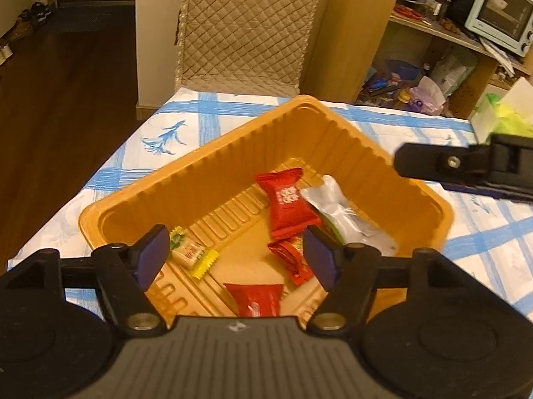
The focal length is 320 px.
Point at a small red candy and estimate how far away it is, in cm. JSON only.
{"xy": [290, 213], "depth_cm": 29.0}
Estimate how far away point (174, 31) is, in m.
1.164
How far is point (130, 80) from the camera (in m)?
1.696
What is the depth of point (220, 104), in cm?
42.2
